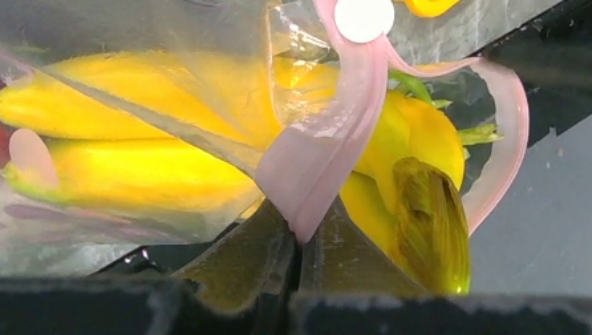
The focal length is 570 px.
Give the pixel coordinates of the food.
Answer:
(125, 174)

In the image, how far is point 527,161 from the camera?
56.2 cm

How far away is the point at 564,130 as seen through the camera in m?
0.575

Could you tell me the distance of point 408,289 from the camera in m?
0.077

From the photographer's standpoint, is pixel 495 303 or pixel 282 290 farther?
pixel 282 290

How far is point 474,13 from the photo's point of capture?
0.506 meters

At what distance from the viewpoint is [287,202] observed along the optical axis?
11.2cm

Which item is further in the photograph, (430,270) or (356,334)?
(430,270)

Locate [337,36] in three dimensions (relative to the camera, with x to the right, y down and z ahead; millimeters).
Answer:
(12, -37, 160)

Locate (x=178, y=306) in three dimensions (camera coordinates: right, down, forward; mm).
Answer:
(-7, 9, 38)

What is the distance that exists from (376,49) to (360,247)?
7.8 centimetres

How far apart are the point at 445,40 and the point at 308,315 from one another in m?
0.499

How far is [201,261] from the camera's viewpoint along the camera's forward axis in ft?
0.300

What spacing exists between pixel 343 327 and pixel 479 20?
1.723 feet

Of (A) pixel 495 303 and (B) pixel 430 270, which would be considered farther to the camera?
(B) pixel 430 270

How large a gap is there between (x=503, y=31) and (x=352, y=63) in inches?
16.65

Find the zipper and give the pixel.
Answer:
[337, 121]

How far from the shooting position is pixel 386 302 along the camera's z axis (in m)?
0.034

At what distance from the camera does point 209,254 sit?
0.307ft
